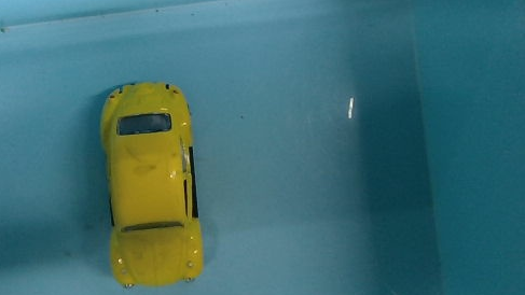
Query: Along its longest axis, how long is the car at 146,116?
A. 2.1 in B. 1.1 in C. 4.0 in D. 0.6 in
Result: C.
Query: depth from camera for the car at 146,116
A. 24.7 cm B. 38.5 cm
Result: A.
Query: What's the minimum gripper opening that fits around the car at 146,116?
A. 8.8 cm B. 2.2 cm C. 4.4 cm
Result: C.
